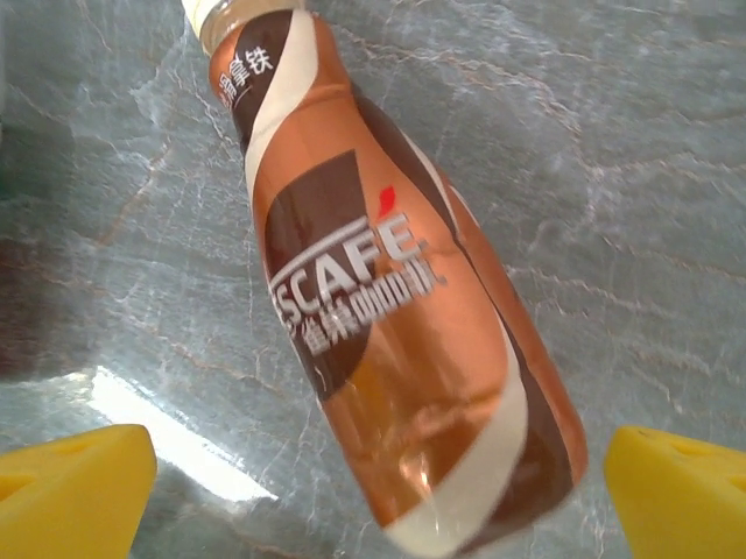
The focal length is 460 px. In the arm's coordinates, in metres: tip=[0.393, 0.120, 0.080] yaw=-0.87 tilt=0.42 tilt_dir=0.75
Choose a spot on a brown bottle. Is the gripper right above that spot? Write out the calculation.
Brown bottle: at (455, 422)
Spot straight below the gripper: (379, 440)
Gap right in the picture ≈ 0.016 m
Gap up in the picture ≈ 0.005 m
Picture right, in the arm's axes = (cos(yaw), sin(yaw)) = (cos(-0.87), sin(-0.87)) = (0.645, -0.764)
Picture up, in the arm's axes = (-sin(yaw), cos(yaw)) = (0.764, 0.645)
Move = gap right · picture right + gap up · picture up = 0.016 · (0.645, -0.764) + 0.005 · (0.764, 0.645) = (0.014, -0.009) m
New position = tip + move = (0.393, 0.120) + (0.014, -0.009) = (0.407, 0.111) m
Distance to move = √(0.014² + (-0.009)²) = 0.017 m
Lined up (within 0.02 m)? 0.017 < 0.02, so yes
